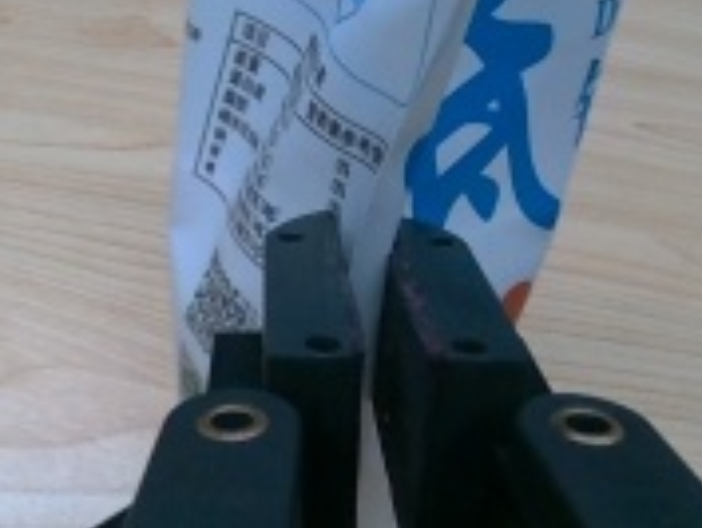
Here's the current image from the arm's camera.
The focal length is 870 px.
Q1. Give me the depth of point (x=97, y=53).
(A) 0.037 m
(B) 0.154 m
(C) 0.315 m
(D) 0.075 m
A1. C

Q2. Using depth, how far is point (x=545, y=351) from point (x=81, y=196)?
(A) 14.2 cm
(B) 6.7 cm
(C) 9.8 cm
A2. A

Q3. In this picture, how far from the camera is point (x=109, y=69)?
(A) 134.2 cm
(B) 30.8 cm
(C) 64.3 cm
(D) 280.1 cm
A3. B

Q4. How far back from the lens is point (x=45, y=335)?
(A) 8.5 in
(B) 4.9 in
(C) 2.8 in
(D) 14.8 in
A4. A

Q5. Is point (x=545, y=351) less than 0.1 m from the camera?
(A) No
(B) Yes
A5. A

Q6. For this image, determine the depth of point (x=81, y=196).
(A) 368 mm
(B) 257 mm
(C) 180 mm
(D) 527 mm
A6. B

